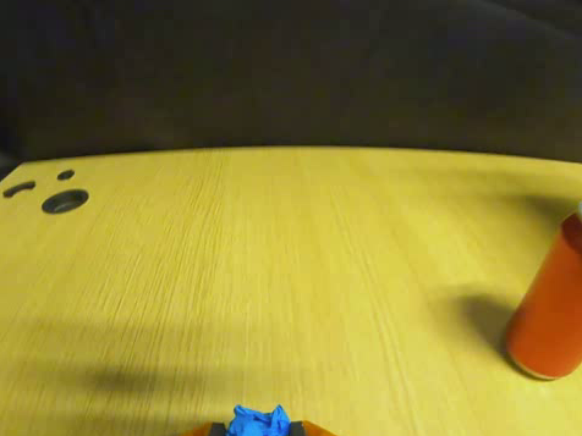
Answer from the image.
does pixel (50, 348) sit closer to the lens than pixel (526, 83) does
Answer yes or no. Yes
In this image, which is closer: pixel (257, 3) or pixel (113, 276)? Pixel (113, 276)
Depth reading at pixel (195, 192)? 38 centimetres
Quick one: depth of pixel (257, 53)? 36 centimetres
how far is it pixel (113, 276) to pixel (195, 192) 15 centimetres
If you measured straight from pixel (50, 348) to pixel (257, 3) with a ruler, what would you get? 37 centimetres
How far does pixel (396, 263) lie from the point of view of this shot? 30 centimetres
